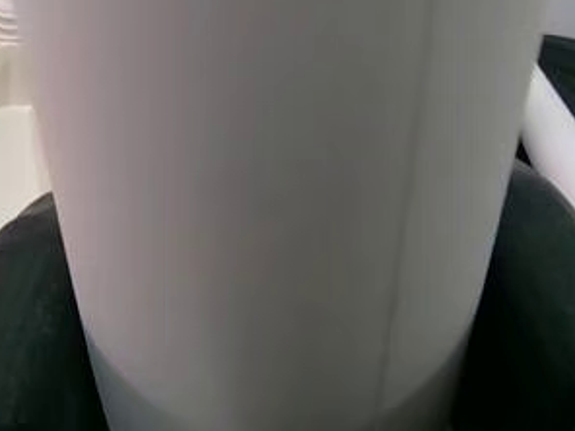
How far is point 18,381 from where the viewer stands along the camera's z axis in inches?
2.22

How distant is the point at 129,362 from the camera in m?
0.062

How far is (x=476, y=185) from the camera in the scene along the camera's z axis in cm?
5.8

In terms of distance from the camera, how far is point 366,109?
0.171 ft

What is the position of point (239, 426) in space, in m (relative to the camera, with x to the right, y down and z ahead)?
(-0.004, 0.016, 0.063)

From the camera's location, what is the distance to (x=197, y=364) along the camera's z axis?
0.059m

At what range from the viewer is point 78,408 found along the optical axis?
63 mm

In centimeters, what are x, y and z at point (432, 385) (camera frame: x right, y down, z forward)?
(1.2, 1.4, 6.8)

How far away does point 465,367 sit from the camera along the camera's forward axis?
0.072 meters

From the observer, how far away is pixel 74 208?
5.7 cm

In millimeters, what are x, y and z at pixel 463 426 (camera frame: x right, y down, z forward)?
(15, 18, 74)

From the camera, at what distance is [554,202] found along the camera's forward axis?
2.91 inches

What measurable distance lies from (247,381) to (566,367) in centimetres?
2.3

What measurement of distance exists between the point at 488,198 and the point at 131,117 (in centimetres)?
2.7

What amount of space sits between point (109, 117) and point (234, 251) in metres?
0.012

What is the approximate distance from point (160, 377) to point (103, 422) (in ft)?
0.041
